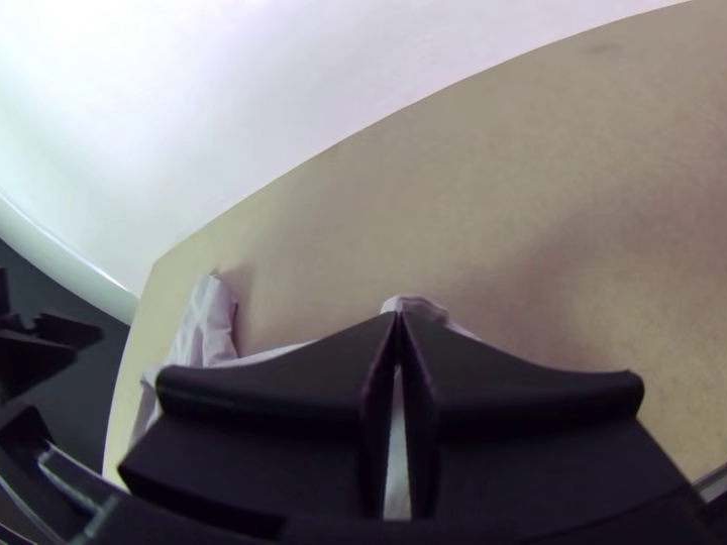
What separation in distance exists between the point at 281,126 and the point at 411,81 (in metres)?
0.17

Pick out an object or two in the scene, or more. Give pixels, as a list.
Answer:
- small tuft (416, 305)

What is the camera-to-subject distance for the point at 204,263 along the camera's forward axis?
477 millimetres

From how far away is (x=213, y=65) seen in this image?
0.32 meters

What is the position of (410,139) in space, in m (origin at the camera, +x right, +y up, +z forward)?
(0.041, 0.119, 0.293)

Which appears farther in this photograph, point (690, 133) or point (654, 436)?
point (690, 133)

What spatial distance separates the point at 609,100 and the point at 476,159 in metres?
0.11

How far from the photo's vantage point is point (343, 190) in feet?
1.05

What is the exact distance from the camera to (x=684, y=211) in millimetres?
118

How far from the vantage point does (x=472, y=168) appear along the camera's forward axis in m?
0.23

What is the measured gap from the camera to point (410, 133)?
29.9 centimetres

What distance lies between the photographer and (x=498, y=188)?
0.21m

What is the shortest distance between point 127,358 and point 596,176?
2.569 ft

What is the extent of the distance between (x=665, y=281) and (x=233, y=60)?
0.42m

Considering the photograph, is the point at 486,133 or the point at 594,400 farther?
the point at 486,133

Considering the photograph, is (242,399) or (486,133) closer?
(242,399)

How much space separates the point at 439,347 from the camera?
0.214 ft

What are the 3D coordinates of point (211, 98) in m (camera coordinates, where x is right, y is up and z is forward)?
(-0.193, 0.205, 0.358)
